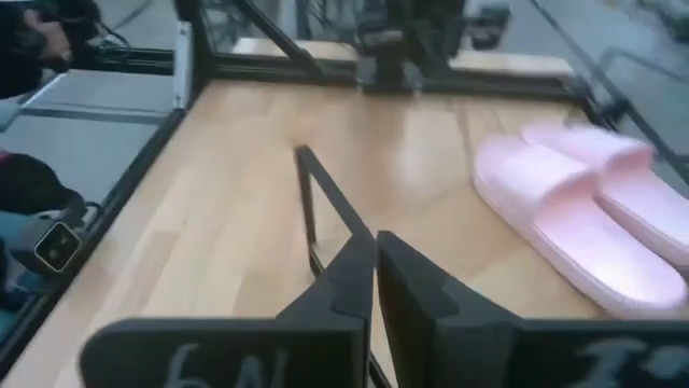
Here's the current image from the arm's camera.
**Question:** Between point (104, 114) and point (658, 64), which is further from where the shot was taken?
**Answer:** The farther one is point (658, 64).

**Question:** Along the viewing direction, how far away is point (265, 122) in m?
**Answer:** 0.6 m or so.

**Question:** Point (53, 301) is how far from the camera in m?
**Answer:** Roughly 0.4 m.

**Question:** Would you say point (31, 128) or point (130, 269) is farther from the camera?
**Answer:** I'd go with point (31, 128).

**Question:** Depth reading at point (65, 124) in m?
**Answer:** 2.0 m or so.

